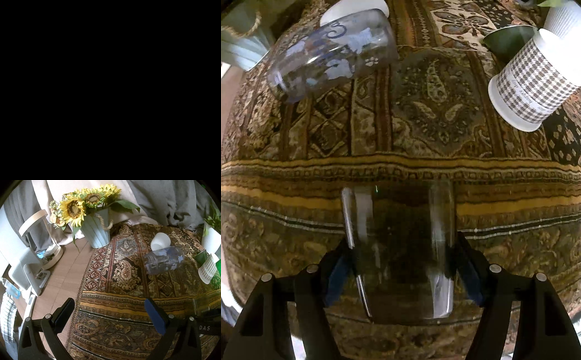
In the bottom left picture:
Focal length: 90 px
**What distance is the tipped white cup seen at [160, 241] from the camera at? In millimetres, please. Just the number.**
222

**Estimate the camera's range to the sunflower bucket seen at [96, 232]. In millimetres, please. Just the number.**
297

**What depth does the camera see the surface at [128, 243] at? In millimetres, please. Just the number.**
338

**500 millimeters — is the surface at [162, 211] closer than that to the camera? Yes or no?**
yes

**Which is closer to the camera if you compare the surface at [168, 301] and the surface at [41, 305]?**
surface at [168, 301]

